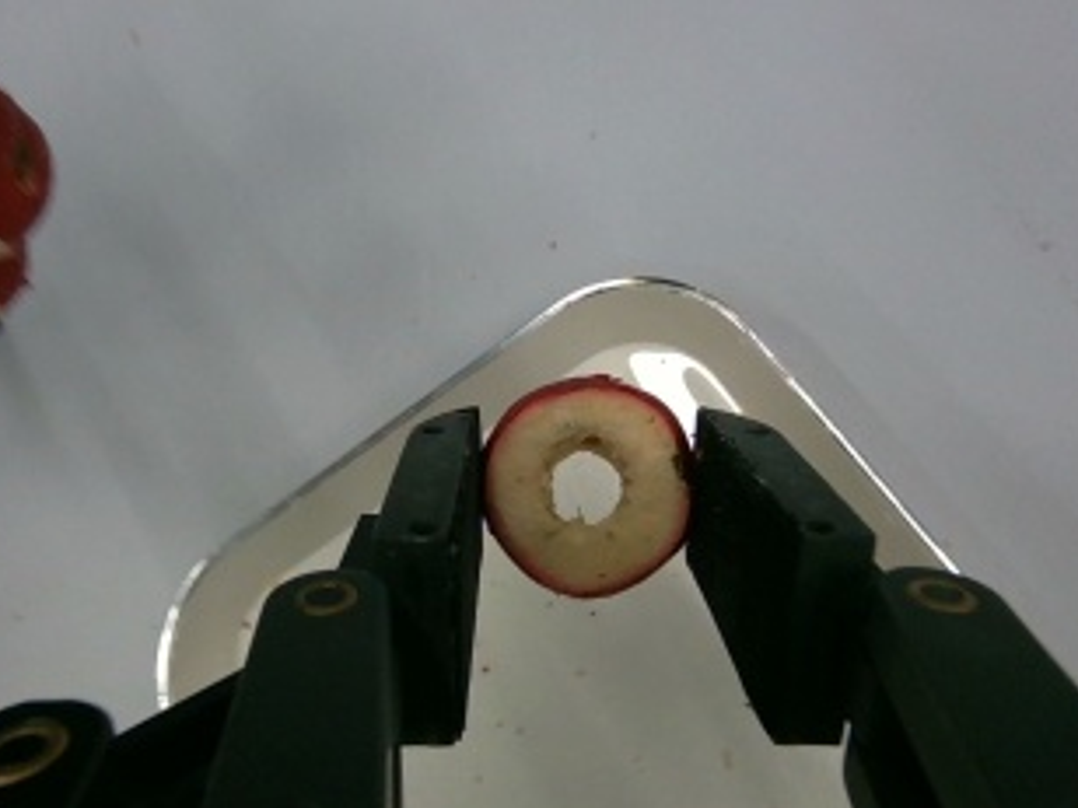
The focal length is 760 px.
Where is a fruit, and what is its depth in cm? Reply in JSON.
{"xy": [582, 414], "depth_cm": 8.6}
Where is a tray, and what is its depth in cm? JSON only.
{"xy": [614, 746], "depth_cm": 15.8}
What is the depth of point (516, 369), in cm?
18.2
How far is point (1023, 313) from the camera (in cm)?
16.4
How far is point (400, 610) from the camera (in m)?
0.07
